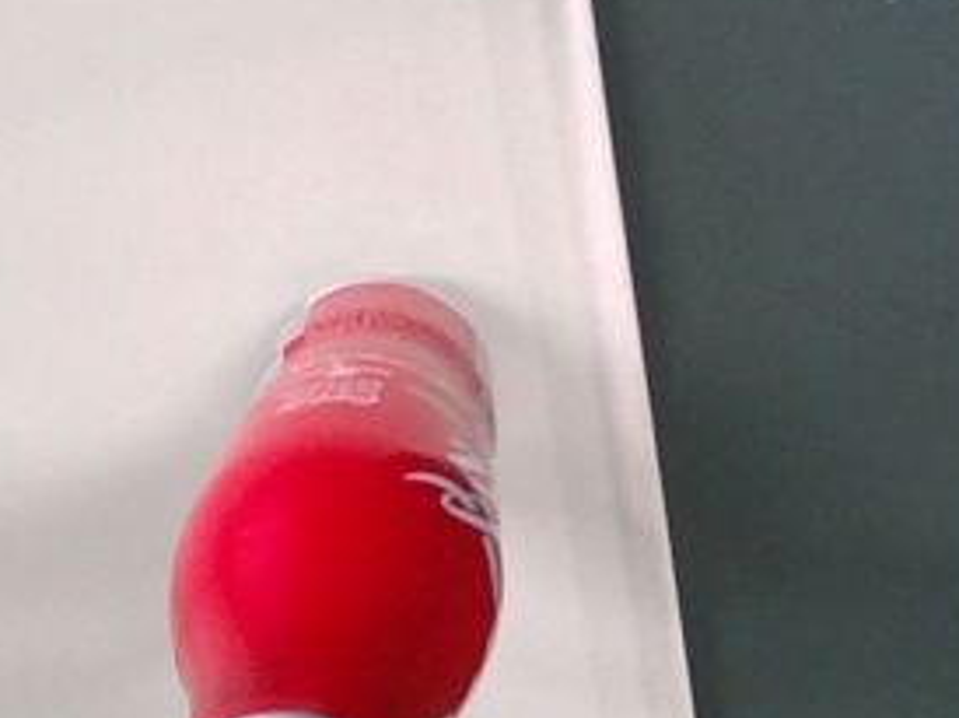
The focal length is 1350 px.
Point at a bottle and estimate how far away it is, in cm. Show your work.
Position in the image: (337, 586)
Edge pixels: (174, 618), (466, 691)
Apparent size = sqrt((466 - 174)**2 + (691 - 618)**2) = 301 px
Physical size ~ 4.2 cm
Distance = focal length * physical size / apparent size = 1350 * 4.2 / 301 = 18.8 cm
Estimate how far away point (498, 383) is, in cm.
32.3
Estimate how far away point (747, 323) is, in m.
0.315
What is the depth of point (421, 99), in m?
0.305
